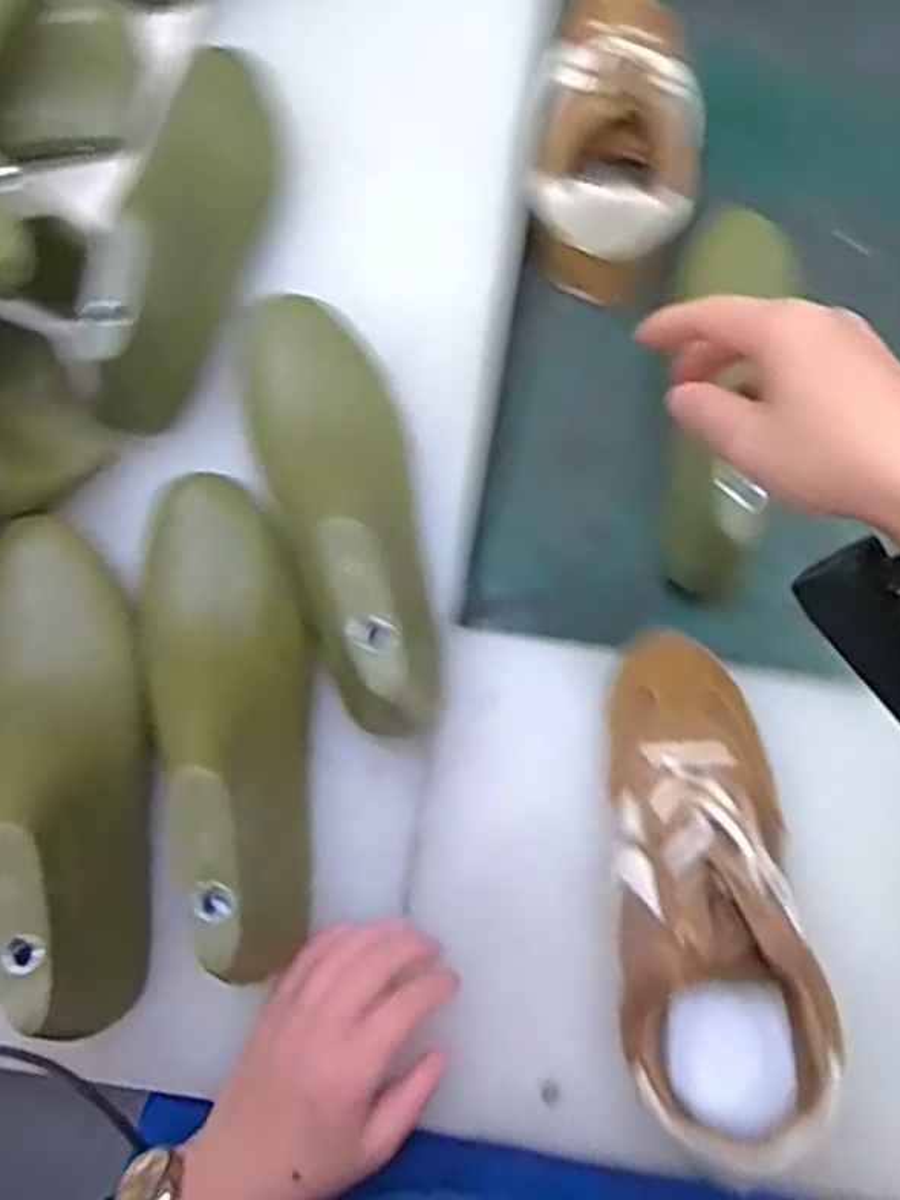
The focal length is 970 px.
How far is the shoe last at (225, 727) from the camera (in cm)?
46.8
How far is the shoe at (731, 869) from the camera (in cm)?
45.4
